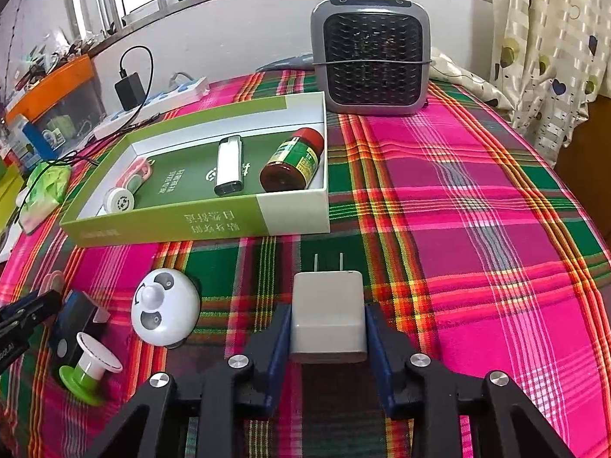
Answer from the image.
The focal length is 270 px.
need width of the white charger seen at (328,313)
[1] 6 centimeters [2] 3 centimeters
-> [2] 3 centimeters
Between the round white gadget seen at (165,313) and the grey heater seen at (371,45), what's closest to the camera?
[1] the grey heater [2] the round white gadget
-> [2] the round white gadget
